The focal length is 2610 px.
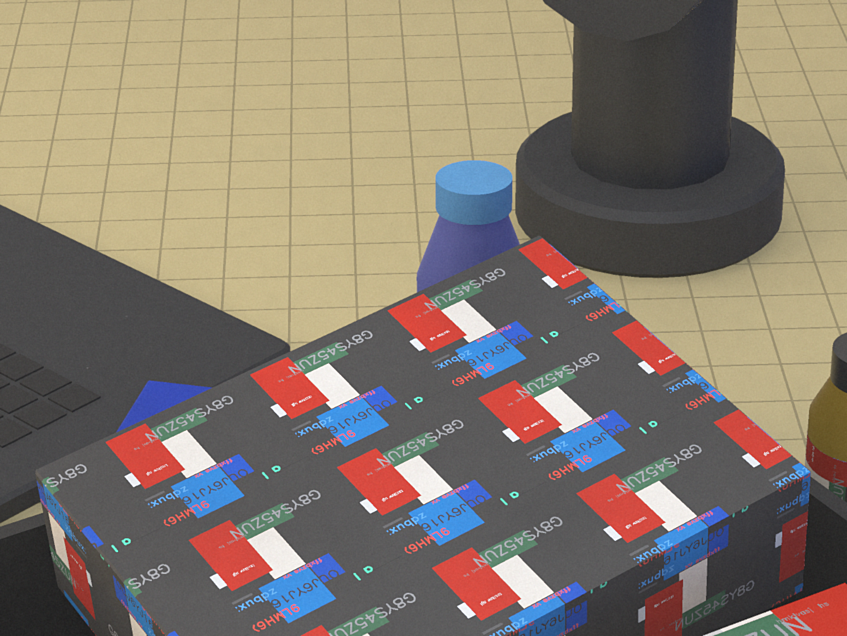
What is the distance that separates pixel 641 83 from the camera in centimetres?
121.5

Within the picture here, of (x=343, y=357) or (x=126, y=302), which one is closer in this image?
(x=343, y=357)

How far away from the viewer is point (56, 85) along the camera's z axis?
1.436 meters

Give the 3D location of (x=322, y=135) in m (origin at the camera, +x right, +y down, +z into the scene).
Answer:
(-0.053, -0.096, 1.378)

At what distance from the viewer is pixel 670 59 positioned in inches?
47.58

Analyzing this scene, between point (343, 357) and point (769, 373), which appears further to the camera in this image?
point (769, 373)

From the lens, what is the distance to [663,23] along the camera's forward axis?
1.175m

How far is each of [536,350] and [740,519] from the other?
0.343ft

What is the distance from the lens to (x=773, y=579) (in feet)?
2.931

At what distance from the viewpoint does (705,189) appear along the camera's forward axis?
1241mm

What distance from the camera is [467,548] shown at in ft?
2.792

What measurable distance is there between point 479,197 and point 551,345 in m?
0.099

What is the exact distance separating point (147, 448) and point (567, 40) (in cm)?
64.7

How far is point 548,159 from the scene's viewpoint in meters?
1.271

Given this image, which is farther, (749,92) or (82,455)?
(749,92)

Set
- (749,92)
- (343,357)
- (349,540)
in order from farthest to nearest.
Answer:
(749,92) > (343,357) > (349,540)

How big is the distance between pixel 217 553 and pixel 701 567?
0.524 feet

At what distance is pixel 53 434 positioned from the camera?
1099 millimetres

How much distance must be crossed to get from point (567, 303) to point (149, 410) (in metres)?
0.197

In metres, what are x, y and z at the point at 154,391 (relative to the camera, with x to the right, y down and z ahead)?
(-0.109, 0.030, 1.058)

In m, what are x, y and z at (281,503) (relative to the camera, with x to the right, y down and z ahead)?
(-0.047, 0.062, 0.871)

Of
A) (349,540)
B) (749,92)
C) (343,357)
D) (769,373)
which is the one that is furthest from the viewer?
(749,92)

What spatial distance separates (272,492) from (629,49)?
1.338 ft
